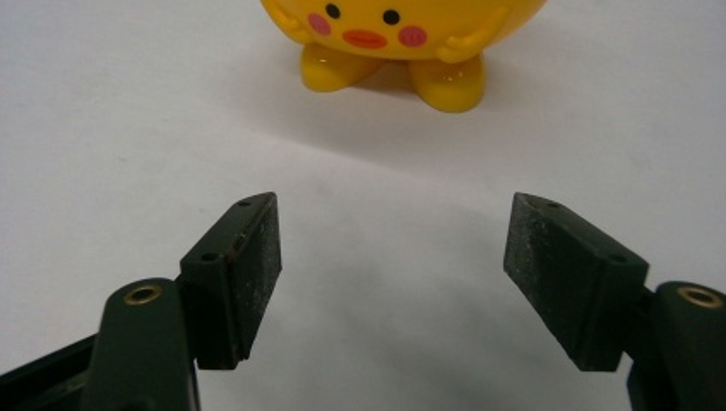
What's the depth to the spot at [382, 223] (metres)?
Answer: 0.137 m
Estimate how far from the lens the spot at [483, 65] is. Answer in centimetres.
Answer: 16.4 cm
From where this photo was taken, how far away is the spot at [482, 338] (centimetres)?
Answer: 11.3 cm
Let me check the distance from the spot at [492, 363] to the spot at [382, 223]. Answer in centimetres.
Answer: 5.8 cm
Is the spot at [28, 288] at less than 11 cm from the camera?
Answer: no
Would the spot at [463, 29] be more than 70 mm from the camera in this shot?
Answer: yes
